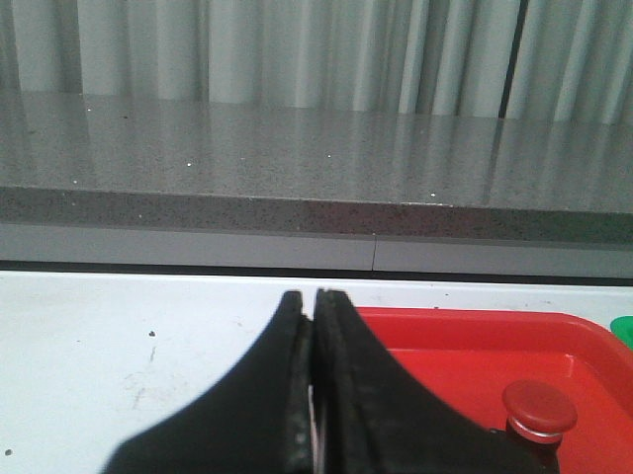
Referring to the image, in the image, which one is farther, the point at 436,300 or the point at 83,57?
the point at 83,57

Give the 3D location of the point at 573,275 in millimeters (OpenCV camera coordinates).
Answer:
(305, 72, 583)

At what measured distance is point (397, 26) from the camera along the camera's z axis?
1085mm

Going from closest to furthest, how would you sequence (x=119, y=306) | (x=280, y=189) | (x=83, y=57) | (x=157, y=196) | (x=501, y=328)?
(x=501, y=328)
(x=119, y=306)
(x=157, y=196)
(x=280, y=189)
(x=83, y=57)

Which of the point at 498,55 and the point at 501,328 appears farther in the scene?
the point at 498,55

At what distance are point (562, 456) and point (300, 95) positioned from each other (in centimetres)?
90.4

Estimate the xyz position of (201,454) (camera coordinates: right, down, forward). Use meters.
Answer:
(-0.014, 0.028, 0.057)

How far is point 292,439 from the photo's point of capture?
2.53 inches

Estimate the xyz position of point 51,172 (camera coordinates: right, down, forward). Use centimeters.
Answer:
(-29.9, -4.8, 55.2)

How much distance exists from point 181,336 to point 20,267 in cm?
23.4

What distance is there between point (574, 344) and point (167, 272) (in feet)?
1.374

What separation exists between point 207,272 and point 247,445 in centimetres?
51.3

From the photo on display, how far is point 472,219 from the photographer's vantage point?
1.760ft

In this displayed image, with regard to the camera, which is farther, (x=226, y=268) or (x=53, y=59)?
(x=53, y=59)

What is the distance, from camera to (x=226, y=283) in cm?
53.2

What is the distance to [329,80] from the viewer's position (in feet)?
3.682

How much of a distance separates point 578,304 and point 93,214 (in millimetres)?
532

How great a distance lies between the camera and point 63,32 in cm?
104.0

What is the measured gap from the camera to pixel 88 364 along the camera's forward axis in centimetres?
39.6

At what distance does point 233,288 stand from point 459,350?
23.8cm

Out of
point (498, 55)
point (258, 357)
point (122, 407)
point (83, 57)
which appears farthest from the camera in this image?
point (498, 55)

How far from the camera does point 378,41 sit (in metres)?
1.075

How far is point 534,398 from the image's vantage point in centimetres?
27.2
